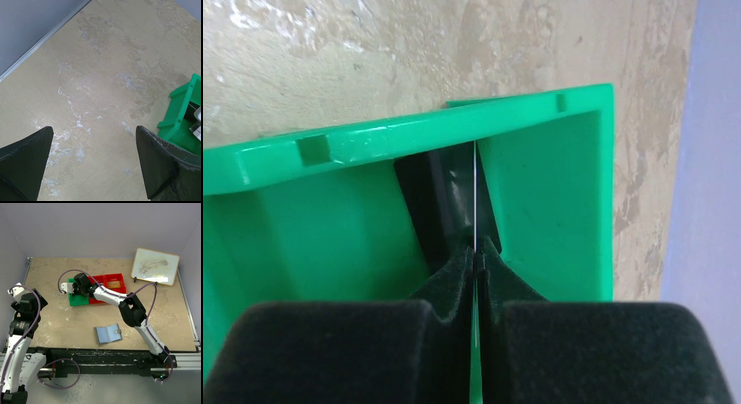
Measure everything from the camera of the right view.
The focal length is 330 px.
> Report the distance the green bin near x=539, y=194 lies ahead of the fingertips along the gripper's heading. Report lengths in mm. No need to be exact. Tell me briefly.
37 mm along the approach axis.
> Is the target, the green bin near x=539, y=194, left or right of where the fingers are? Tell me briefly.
right
